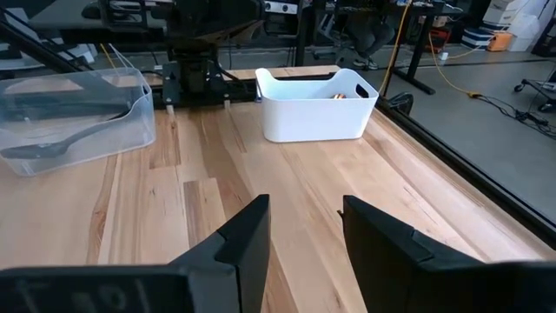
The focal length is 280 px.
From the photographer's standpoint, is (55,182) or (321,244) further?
(55,182)

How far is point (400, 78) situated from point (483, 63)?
1.735 meters

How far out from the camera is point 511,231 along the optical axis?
0.350m

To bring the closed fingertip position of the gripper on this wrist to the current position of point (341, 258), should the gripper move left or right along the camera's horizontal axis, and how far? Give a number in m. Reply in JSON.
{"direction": "right", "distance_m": 0.052}

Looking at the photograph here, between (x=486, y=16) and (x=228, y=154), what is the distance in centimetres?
561.5

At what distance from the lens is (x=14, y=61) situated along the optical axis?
1363 mm

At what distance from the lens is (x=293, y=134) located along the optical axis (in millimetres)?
464

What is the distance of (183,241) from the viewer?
0.306 metres

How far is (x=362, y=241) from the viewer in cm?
8.4

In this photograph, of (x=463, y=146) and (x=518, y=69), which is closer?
(x=463, y=146)

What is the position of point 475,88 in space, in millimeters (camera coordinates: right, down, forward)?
(2161, -764, 3145)

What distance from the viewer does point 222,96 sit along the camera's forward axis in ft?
1.812

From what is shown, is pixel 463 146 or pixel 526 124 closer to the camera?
pixel 463 146

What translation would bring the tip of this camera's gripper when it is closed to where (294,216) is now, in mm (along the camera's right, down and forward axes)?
(2, 56, 237)

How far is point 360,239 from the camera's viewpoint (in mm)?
85

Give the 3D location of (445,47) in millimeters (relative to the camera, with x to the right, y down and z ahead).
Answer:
(2502, -1684, 4330)

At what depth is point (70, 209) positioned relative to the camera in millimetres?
329

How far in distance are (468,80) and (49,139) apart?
4.001 metres

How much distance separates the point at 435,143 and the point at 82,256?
0.524m

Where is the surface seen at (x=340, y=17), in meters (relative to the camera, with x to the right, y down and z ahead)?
(0.623, -1.504, 3.053)

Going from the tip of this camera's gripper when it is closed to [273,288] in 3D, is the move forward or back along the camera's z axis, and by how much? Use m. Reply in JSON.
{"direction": "forward", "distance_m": 0.162}

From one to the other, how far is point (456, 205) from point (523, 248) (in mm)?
82

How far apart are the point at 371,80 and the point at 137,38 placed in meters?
2.680

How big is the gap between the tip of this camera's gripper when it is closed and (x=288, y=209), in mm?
252

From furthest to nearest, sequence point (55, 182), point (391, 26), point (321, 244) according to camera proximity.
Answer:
1. point (391, 26)
2. point (55, 182)
3. point (321, 244)

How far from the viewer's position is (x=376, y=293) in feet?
0.248

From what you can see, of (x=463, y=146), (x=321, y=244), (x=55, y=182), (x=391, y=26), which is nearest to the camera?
(x=321, y=244)
